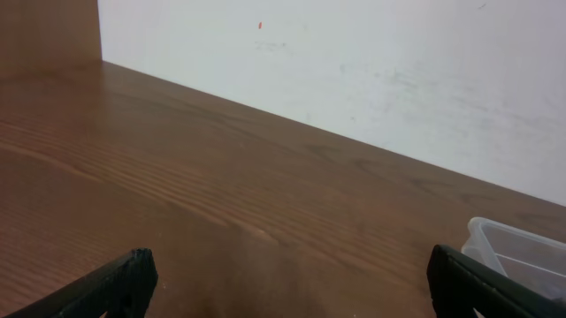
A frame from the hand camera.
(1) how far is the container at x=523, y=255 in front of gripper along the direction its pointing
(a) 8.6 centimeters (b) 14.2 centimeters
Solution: b
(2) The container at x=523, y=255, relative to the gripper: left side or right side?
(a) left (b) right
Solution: b
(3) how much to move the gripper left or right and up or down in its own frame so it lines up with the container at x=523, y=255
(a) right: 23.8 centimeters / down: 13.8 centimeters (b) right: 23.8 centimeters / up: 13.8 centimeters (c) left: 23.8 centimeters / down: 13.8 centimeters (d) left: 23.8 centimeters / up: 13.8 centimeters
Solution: a
